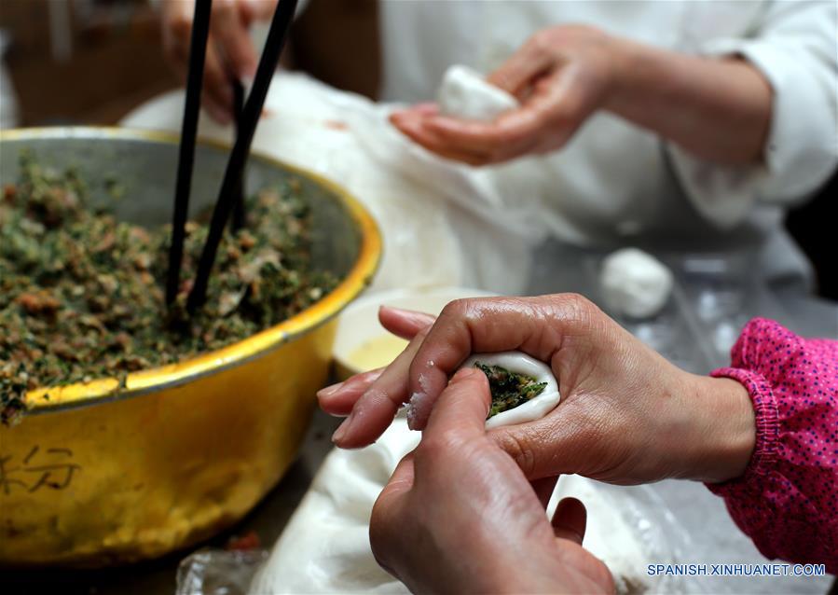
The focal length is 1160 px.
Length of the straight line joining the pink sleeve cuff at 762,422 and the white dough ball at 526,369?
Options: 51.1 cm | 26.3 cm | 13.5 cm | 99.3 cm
13.5 cm
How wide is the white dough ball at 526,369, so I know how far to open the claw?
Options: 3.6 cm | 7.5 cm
3.6 cm
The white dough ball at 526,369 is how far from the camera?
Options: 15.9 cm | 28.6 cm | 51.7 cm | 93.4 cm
51.7 cm
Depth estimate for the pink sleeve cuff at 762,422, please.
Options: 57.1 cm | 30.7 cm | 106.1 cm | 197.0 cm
57.1 cm
